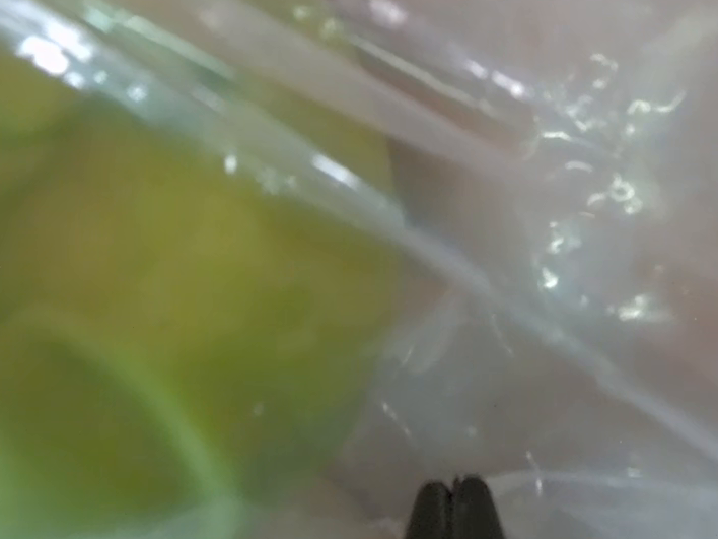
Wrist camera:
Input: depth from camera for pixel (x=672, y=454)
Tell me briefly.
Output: Approximately 0.091 m.
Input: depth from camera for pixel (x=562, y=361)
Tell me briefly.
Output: Approximately 0.096 m.
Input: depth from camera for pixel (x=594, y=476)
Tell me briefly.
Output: Approximately 0.101 m.
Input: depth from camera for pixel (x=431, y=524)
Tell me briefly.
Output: Approximately 0.091 m.
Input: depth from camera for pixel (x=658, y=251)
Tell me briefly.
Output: Approximately 0.080 m.
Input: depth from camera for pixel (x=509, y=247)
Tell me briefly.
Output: Approximately 0.094 m.
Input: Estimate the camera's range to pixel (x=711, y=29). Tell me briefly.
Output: Looks like 0.064 m.
